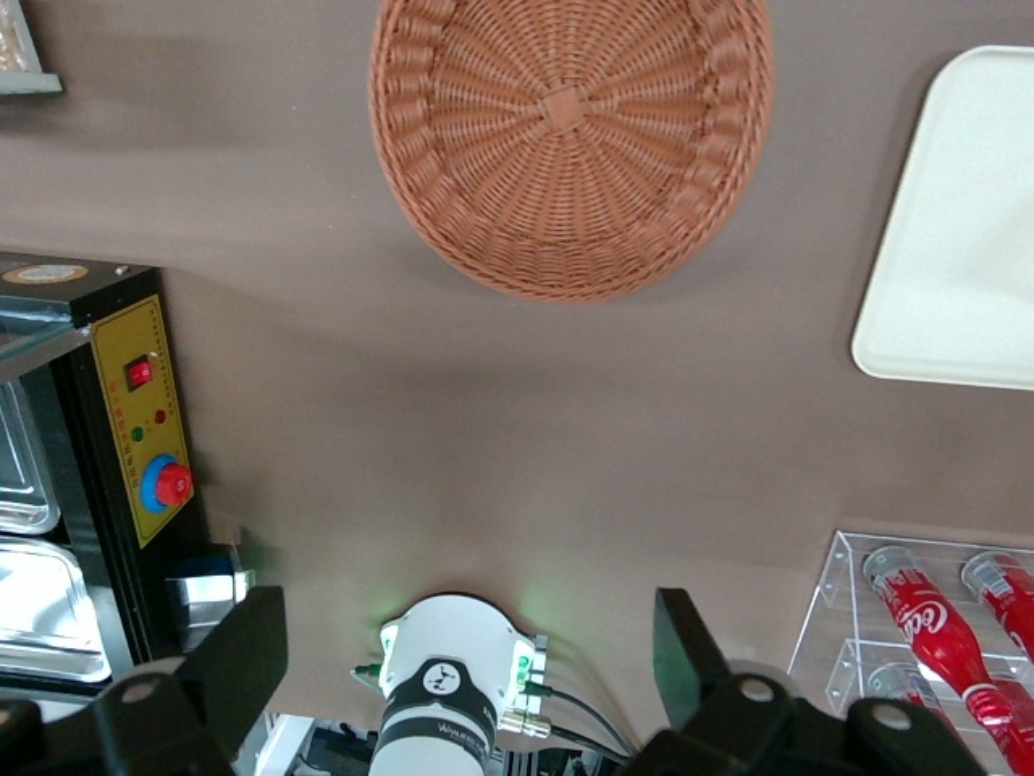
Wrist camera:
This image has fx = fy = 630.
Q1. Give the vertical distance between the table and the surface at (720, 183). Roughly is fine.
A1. 2 inches.

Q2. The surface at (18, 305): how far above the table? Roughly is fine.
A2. 5 inches.

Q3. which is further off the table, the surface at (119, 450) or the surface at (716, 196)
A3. The surface at (119, 450).

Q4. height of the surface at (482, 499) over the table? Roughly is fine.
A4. 0 inches.

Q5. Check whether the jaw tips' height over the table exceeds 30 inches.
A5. No.

